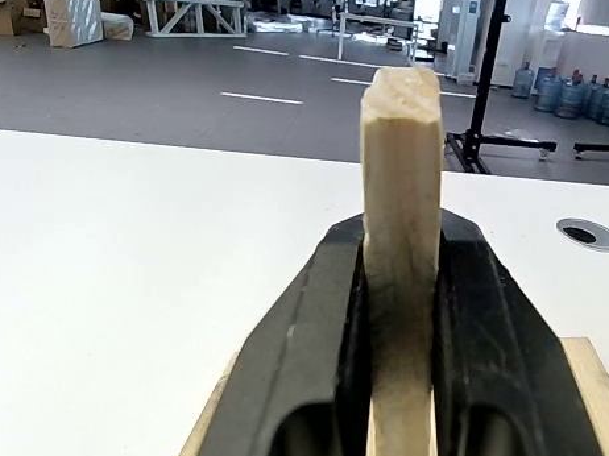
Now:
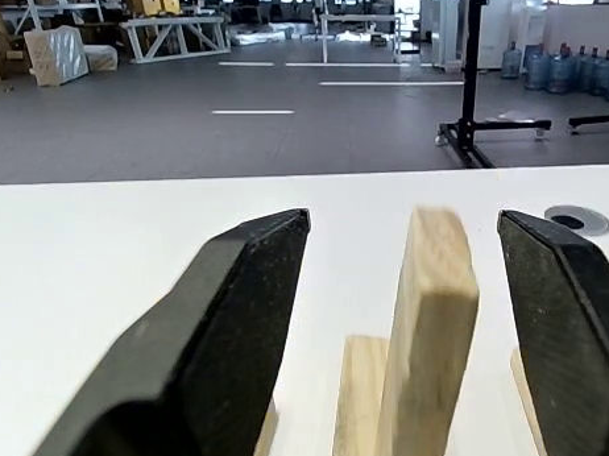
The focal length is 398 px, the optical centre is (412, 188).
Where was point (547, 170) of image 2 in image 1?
[559, 184]
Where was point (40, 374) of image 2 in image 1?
[41, 315]
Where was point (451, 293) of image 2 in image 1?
moved
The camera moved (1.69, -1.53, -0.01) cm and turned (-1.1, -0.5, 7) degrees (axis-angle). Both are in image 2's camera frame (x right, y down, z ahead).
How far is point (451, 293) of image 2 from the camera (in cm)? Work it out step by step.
In image 1: it moved, so can't triangulate
Estimated depth ≈ 8.1 cm
